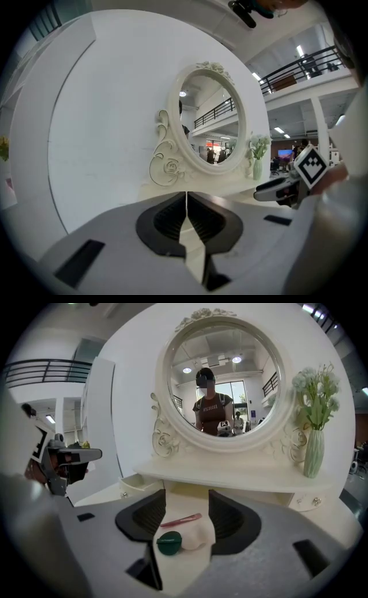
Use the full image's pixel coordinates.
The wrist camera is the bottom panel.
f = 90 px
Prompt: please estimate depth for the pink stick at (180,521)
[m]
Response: around 0.172 m

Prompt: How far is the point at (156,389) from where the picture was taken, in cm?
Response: around 33.0 cm

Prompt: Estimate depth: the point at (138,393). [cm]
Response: around 47.6 cm

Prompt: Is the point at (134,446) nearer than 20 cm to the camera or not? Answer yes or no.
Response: no

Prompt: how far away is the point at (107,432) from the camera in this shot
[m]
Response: around 0.668 m

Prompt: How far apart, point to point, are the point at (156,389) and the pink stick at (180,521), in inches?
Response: around 18.7 in

